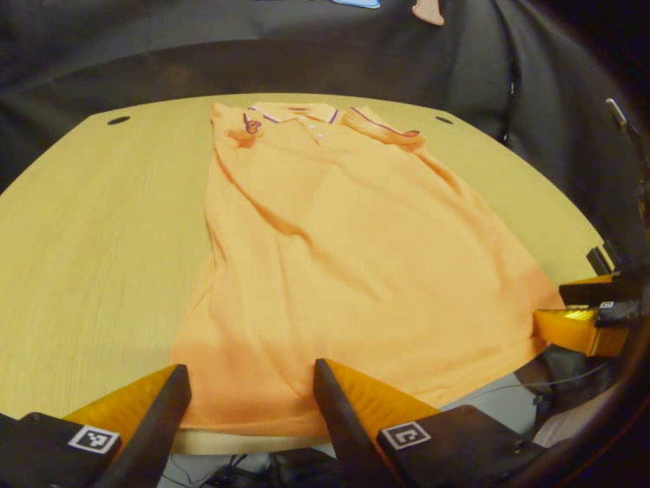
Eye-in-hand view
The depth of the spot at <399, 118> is 59.2 cm.
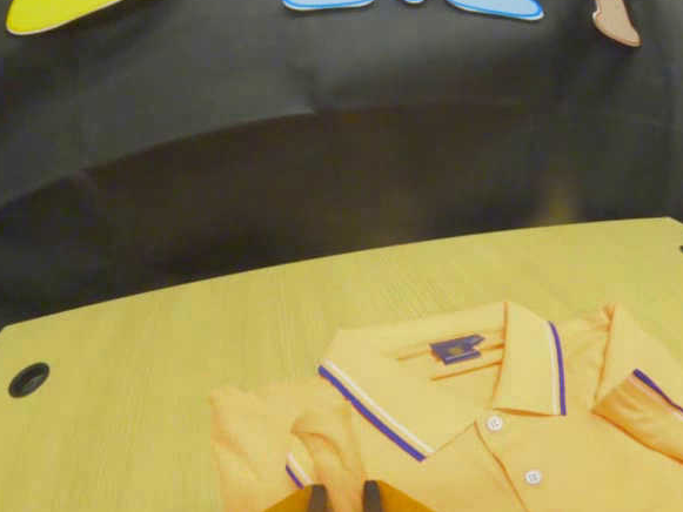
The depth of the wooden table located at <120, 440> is 18.6 cm.
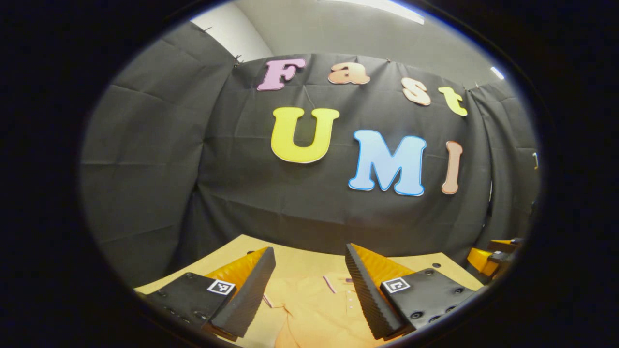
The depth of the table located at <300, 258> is 59.8 cm.
